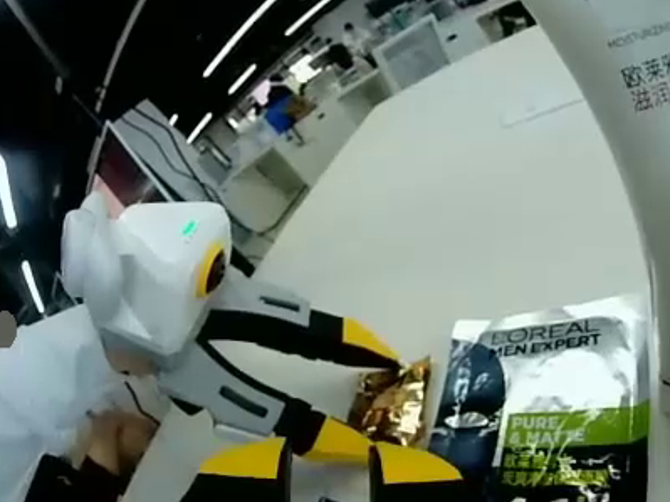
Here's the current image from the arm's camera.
Looking at point x=521, y=346 and point x=338, y=334, the one further back is point x=338, y=334.
In this photo, of point x=390, y=46 and point x=460, y=140, the one closer to the camera is point x=460, y=140.
Measured from the camera, the closer of point x=192, y=281 and point x=464, y=15 is point x=192, y=281.
From point x=390, y=46 to point x=192, y=281 it is 1.735 meters.
The depth at point x=576, y=106 is 0.308 meters.
